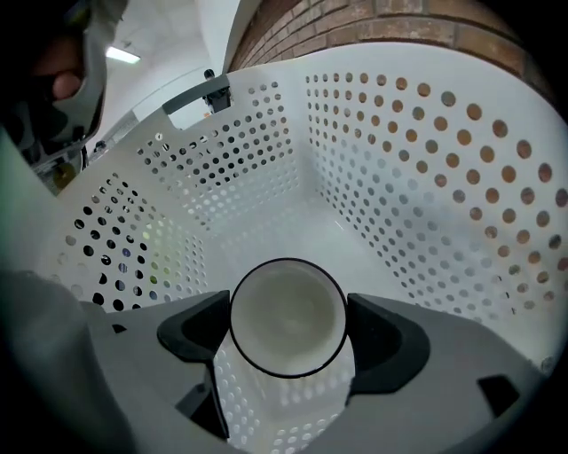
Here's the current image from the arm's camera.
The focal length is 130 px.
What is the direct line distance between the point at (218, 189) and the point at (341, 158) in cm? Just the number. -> 17.0
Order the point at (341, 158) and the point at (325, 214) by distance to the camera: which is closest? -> point at (341, 158)
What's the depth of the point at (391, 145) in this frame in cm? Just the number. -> 7.9
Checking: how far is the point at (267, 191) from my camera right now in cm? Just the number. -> 22.1
